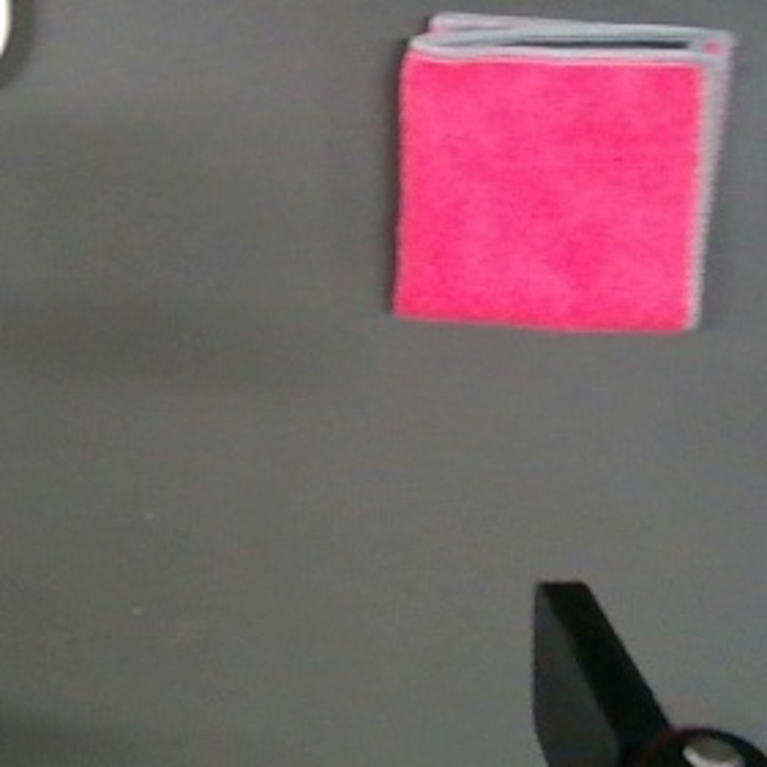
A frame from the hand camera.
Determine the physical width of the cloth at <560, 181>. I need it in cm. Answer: 12.2
